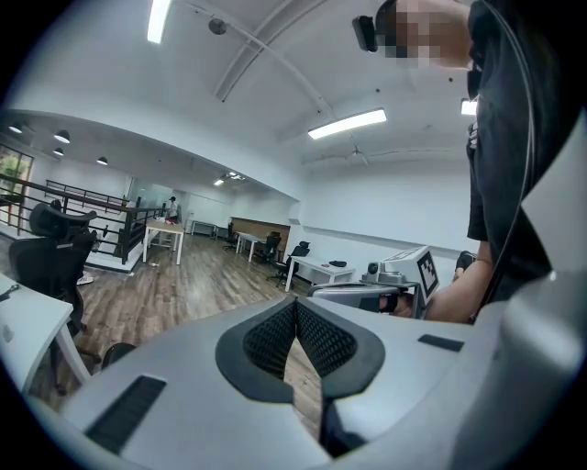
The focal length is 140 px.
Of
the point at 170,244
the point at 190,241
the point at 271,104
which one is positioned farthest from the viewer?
the point at 190,241

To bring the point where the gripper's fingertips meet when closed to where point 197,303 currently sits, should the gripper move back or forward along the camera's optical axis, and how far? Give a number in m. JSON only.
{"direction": "forward", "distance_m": 1.419}

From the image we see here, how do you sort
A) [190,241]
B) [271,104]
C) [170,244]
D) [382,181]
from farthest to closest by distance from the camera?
[190,241] → [170,244] → [382,181] → [271,104]

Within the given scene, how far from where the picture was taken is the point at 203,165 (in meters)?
5.224

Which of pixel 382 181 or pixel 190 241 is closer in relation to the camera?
pixel 382 181

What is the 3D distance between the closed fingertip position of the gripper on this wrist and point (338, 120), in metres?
2.266

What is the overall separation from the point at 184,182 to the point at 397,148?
7.436 metres

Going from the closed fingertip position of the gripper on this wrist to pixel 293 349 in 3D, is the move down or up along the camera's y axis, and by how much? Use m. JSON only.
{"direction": "down", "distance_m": 1.221}

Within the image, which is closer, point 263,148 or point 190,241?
point 263,148

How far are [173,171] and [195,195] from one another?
4.923 ft

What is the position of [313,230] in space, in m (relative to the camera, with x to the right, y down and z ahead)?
(0.504, 0.000, 3.694)

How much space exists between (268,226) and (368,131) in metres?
4.155

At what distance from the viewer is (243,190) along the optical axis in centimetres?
642.3

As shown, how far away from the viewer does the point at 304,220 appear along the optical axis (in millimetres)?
3850

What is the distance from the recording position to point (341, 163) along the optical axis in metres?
3.170

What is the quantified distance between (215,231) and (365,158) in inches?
268.77

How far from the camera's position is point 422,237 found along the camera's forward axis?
198.2 centimetres

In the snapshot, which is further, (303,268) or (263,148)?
(303,268)

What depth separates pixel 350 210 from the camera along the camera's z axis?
3013mm

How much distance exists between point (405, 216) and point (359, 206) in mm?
981

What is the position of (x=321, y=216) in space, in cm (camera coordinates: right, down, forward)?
(69.6, -38.0, 351.5)

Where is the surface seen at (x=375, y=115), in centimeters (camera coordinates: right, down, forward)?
(101.8, -145.5, 128.3)

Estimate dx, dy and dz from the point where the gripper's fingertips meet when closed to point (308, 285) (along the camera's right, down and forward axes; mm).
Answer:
(345, 1328, 3199)

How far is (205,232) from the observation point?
6286mm

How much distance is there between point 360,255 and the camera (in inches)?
109.72

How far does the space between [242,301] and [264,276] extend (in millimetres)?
1389

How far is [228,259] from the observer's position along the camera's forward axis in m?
4.045
